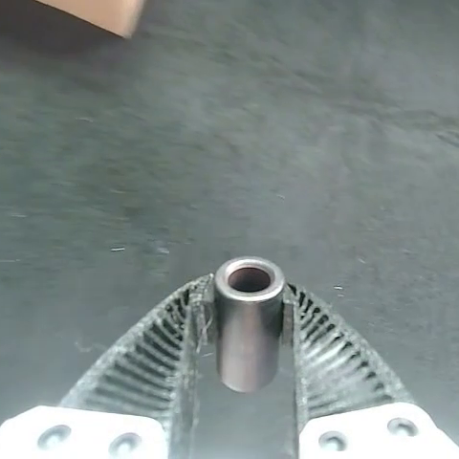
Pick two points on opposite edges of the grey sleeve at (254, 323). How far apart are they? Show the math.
Actual size ≈ 1.8 cm
Edges: (216, 325), (282, 323)
Size in the image = √((282 − 216)² + (325 − 323)²) = 66 px
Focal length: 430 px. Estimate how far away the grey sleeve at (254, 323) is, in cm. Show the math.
Depth = focal length × actual size ÷ size in the image = 430 × 1.8 ÷ 66 = 11.7 cm
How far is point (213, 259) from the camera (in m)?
0.215
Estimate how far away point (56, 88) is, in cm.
20.8
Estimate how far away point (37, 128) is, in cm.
20.2
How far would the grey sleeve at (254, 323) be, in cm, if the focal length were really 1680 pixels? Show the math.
Depth = focal length × actual size ÷ size in the image = 1680 × 1.8 ÷ 66 = 45.8 cm
